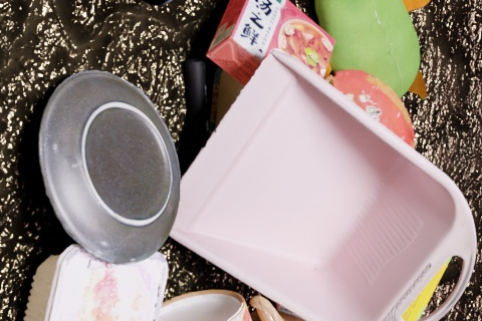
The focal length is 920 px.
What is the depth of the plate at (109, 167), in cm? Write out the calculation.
Endpoints: (110, 73), (110, 263)
True size ≈ 17.0 cm
Size in pixels = 263 - 73 = 190 px
Distance = focal length * true size / size in pixels = 920 * 17.0 / 190 = 82.3 cm
